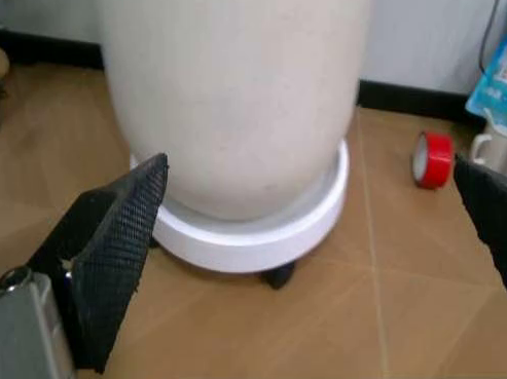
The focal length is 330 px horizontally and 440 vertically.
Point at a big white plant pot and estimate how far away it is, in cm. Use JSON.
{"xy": [231, 65], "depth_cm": 34.9}
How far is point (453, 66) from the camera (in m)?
0.86
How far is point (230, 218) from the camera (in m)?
0.47
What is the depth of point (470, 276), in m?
0.59
